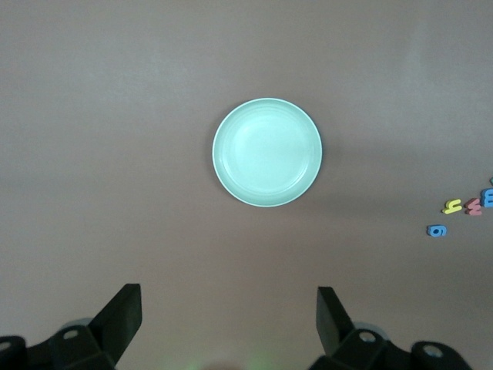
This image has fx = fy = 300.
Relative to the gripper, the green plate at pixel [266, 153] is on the right.
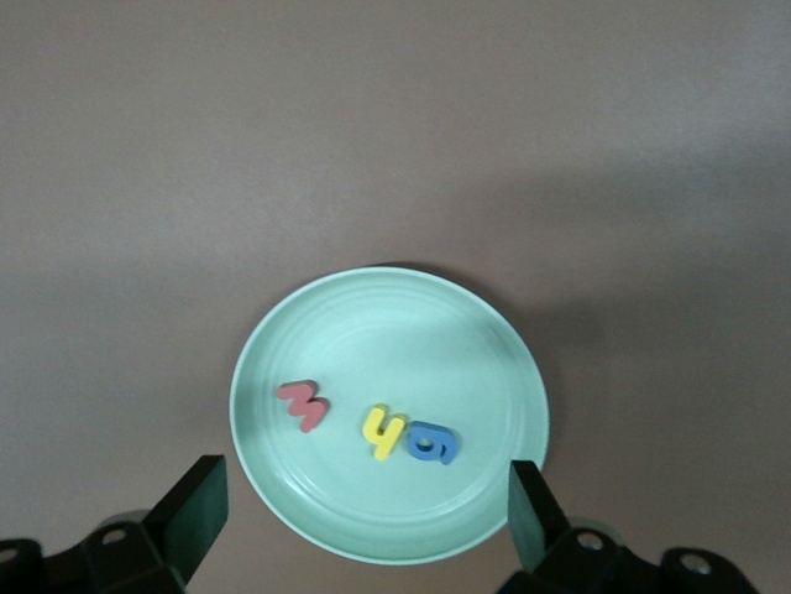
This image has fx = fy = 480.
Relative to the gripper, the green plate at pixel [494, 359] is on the right.
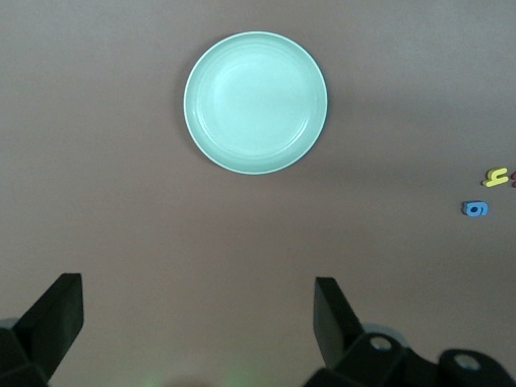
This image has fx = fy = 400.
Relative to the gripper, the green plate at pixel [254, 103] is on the right.
